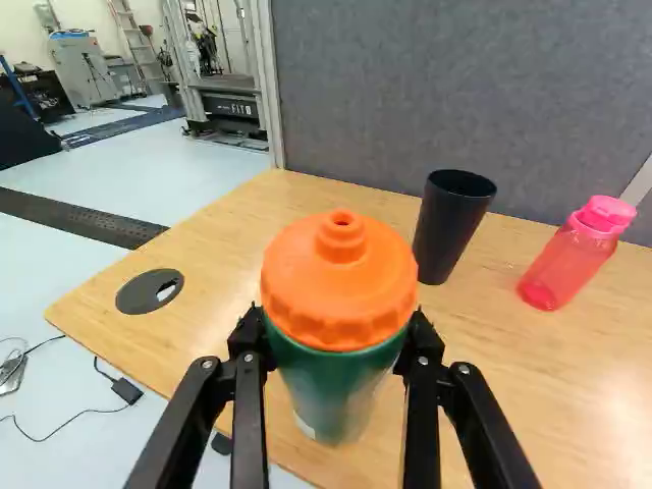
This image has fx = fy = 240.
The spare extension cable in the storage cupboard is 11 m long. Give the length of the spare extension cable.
The spare extension cable is 11 m long.
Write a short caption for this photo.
A robot gripper at a wooden table in a workshop, with drinkware on the tabletop.
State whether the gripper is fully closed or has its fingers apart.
The gripper is open, with its fingers apart on either side of an object.
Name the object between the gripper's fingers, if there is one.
a green bottle with an orange lid
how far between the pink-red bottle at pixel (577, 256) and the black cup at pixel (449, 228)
6.4 inches
